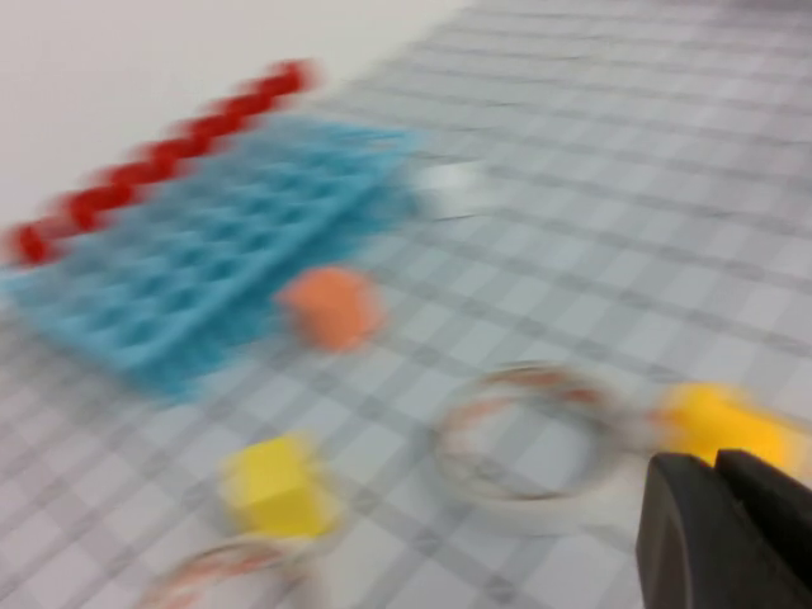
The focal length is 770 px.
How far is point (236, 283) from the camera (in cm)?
46.1
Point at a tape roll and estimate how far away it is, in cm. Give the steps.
Position in the image: (604, 497)
Edges: (434, 449), (633, 449)
Size in the image = 633 - 434 = 199 px
Real size ~ 9.2 cm
Distance from the camera = focal length * real size / size in the image = 770 * 9.2 / 199 = 35.6 cm
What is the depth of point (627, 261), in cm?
48.3
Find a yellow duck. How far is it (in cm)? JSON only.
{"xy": [706, 418], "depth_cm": 33.1}
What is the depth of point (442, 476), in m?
0.375
